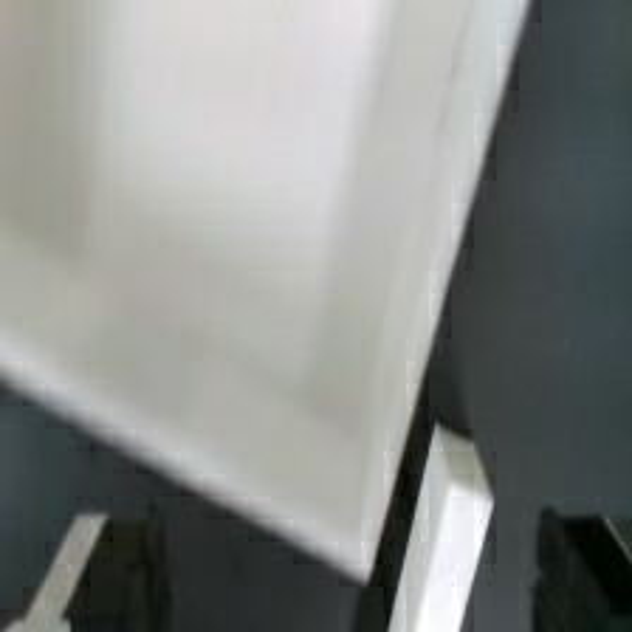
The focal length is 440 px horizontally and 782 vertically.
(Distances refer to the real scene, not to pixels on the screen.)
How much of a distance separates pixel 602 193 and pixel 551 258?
0.088 feet

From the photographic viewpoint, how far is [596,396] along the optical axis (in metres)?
0.22

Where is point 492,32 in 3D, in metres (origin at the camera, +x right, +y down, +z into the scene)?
(0.074, -0.067, 0.192)

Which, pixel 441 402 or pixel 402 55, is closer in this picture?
pixel 402 55

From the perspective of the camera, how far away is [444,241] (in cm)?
21.0

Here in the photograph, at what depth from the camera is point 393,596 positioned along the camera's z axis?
0.25 m

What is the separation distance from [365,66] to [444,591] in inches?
5.54

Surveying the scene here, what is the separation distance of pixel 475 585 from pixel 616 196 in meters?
0.13

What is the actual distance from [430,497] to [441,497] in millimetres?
13

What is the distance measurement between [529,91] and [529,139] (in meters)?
0.01

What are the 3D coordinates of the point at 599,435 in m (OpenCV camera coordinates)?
(0.142, 0.036, 0.227)

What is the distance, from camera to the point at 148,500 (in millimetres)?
240

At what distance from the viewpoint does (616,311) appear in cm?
21.5

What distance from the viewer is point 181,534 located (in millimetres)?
243

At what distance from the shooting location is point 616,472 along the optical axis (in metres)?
0.23

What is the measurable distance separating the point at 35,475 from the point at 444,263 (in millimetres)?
221

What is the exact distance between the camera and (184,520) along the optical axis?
0.24 meters

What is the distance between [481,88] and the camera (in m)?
0.20

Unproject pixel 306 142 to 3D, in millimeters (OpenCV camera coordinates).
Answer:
(-7, -43, 203)
